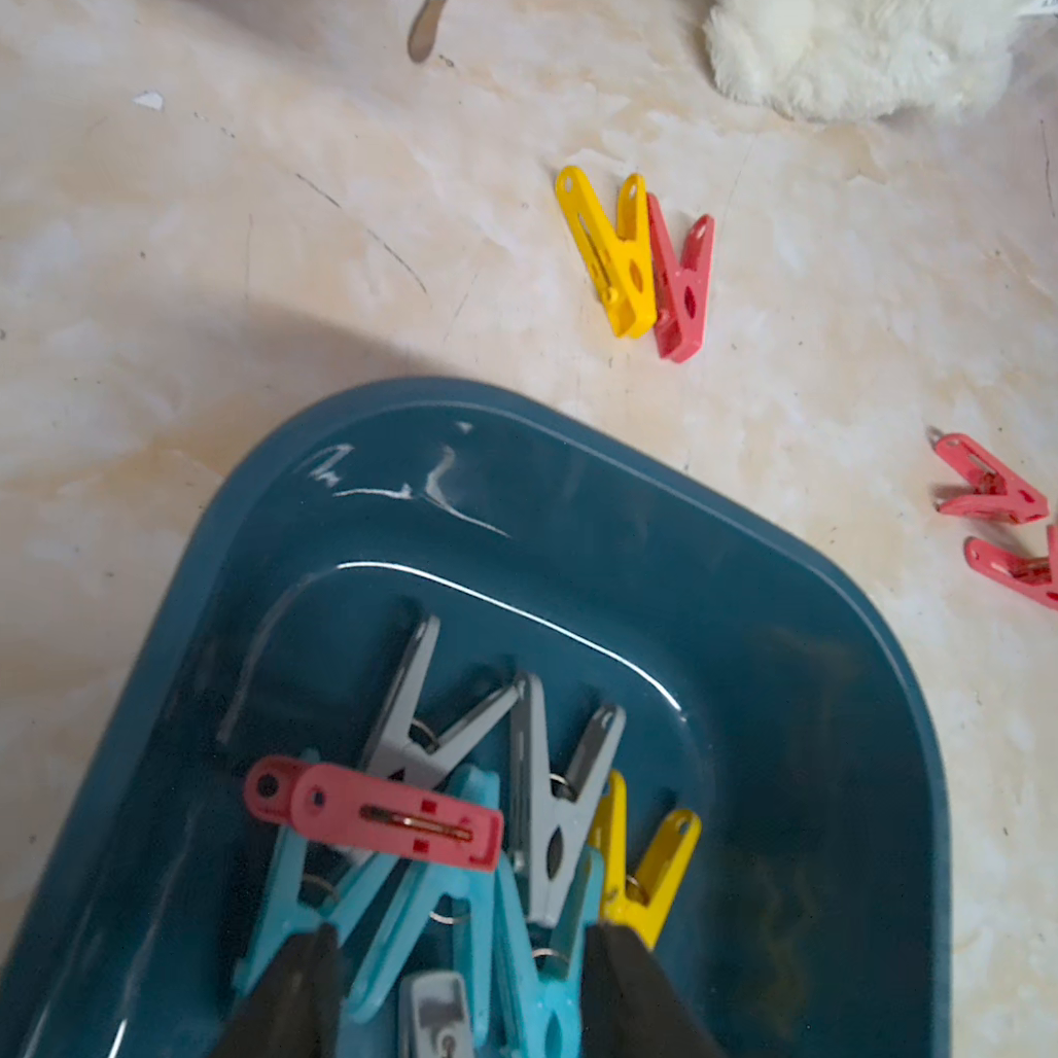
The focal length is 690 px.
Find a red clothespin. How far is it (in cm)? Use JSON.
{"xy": [353, 808], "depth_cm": 12.9}
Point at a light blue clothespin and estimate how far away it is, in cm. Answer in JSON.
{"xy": [428, 881], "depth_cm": 15.4}
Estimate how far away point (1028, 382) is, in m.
0.326
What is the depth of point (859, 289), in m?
0.290
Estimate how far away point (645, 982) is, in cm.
8.0
